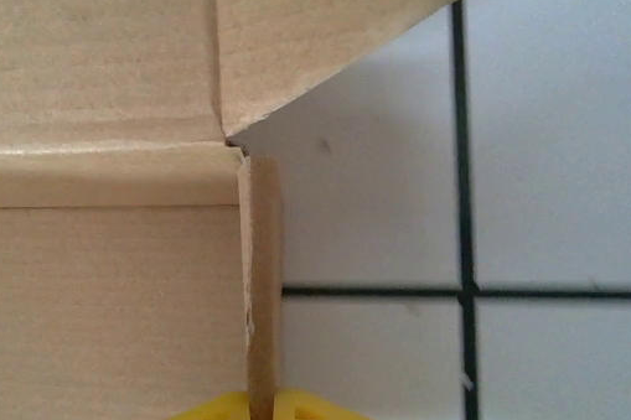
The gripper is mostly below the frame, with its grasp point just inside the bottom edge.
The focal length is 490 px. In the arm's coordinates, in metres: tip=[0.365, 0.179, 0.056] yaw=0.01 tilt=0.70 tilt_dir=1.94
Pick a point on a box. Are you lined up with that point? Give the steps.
Box: at (40, 60)
Going straight down, the gripper lands at: (305, 390)
Gap right in the image ≈ -0.034 m
Gap up in the image ≈ 0.066 m
Image right, in the arm's axes = (cos(yaw), sin(yaw)) = (cos(0.01), sin(0.01)) = (1.000, 0.010)
Image up, in the arm's axes = (-sin(yaw), cos(yaw)) = (-0.010, 1.000)
Move = gap right × image right + gap up × image up = -0.034 × (1.000, 0.010) + 0.066 × (-0.010, 1.000) = (-0.035, 0.066) m
Target = tip + move = (0.365, 0.179) + (-0.035, 0.066) = (0.330, 0.245) m
Length of the move = √((-0.035)² + 0.066²) = 0.075 m
Lined up (within 0.02 m)? 0.075 ≥ 0.02, so no
